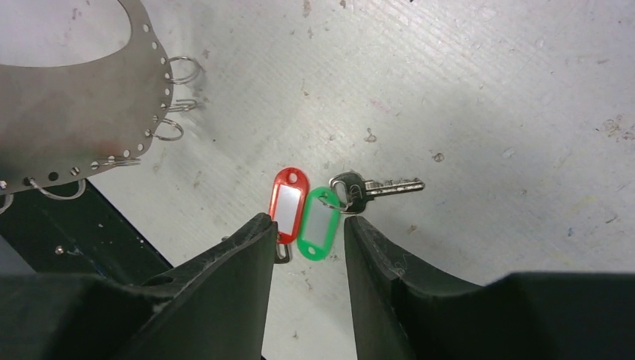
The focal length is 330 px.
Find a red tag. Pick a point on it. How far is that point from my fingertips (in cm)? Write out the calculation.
Where the fingertips would meet: pixel (308, 219), depth ~ 14.9 cm
Red tag: pixel (290, 191), depth ~ 20.2 cm
Ahead = object depth - fingertip depth = 20.2 - 14.9 = 5.3 cm
Right of the fingertips ~ -1.2 cm
Down from the fingertips ~ -1.1 cm
Distance = sqrt(ahead**2 + right**2 + down**2) = sqrt(5.3**2 + (-1.2)**2 + (-1.1)**2) = 5.5 cm
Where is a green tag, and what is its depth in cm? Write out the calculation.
Position in the image: (320, 217)
Edges: (302, 219), (336, 227)
Apparent size = sqrt((336 - 302)**2 + (227 - 219)**2) = 35 px
Actual size ~ 2.2 cm
Distance = focal length * actual size / apparent size = 330 * 2.2 / 35 = 20.7 cm
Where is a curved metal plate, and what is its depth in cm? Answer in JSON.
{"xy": [82, 109], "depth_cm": 15.4}
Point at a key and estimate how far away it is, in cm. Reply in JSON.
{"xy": [365, 190], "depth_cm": 18.6}
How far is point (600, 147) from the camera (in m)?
0.145
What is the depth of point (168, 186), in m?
0.239
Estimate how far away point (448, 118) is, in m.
0.164
